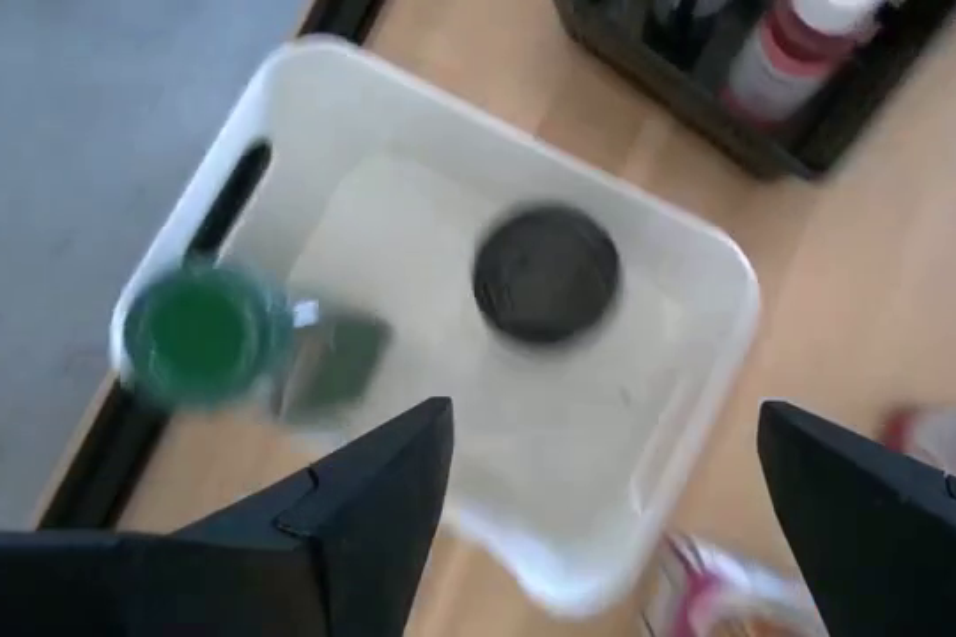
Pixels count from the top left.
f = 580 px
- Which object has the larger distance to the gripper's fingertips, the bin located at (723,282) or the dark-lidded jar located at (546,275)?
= bin
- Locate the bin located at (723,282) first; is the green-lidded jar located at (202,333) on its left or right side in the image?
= left
